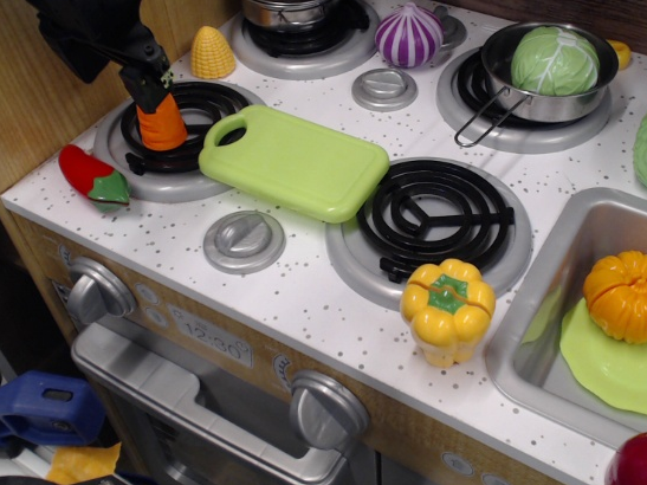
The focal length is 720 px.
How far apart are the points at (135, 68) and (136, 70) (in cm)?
0.2
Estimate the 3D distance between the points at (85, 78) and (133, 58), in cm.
7.8
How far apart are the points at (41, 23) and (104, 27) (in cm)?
5.7
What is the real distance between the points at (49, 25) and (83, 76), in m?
0.045
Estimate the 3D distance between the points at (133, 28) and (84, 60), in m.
0.073
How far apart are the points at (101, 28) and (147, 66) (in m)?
0.033
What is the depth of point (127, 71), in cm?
43.2
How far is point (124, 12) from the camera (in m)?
0.433
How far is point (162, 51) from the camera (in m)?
0.440
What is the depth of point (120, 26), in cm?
42.9
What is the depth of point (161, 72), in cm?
43.5
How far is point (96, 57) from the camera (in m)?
0.489
